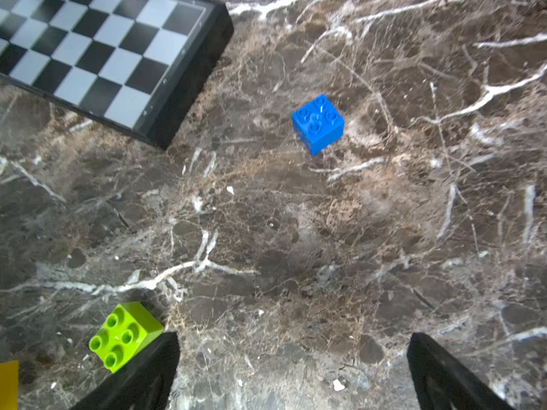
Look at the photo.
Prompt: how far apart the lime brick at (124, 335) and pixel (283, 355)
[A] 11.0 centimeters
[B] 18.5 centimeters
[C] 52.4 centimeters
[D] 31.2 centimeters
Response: [A]

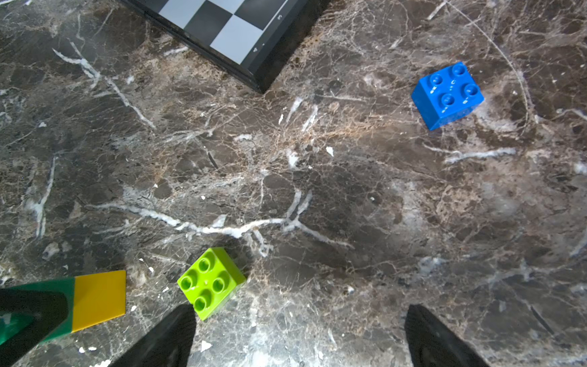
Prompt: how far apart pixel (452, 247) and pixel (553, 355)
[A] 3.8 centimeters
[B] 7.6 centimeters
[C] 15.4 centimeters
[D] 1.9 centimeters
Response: [B]

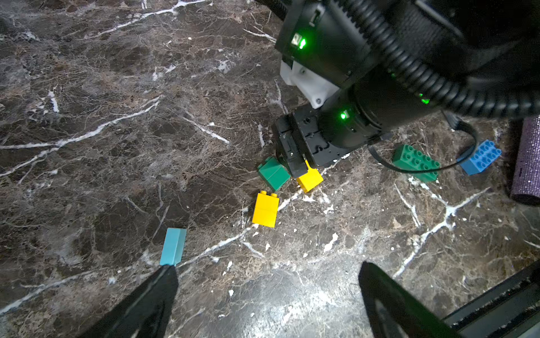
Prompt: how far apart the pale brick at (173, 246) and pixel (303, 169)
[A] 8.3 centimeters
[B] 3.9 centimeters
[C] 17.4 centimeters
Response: [C]

